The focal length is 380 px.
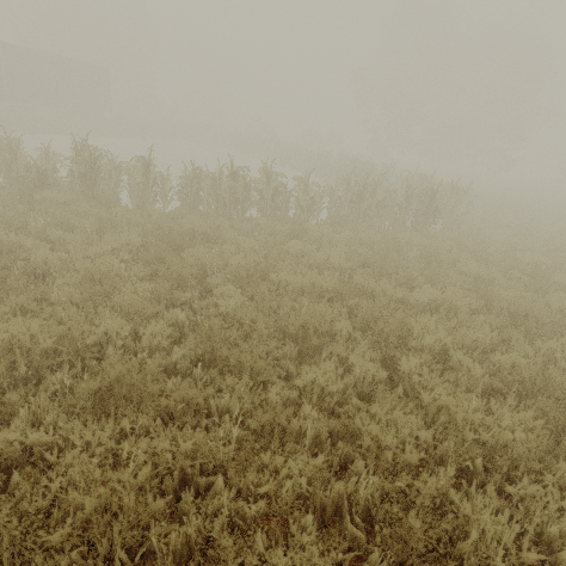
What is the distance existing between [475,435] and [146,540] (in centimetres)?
292

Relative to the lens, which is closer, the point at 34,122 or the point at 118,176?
the point at 118,176

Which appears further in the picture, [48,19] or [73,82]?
[48,19]

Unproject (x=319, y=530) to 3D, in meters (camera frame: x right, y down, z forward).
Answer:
(0.30, 1.99, 3.08)

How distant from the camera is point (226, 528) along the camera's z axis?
293 cm

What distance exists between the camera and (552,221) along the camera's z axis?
18805mm

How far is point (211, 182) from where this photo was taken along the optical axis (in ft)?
36.1

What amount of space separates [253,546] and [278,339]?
113 inches

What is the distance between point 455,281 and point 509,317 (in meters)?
1.67

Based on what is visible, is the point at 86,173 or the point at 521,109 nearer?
the point at 86,173

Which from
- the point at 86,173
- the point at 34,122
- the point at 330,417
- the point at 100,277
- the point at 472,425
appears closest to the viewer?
the point at 472,425

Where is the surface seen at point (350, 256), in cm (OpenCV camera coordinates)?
(151, -59, 832)

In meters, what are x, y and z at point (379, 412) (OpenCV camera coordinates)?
(0.98, 1.30, 3.81)

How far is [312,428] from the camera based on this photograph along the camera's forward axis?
375 centimetres

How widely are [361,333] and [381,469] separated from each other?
2439 mm

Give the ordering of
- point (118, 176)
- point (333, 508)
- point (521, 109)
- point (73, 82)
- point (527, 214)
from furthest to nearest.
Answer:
point (521, 109)
point (73, 82)
point (527, 214)
point (118, 176)
point (333, 508)

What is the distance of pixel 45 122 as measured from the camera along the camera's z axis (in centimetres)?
2836

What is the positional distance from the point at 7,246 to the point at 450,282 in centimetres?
854

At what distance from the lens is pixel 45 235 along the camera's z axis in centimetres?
771
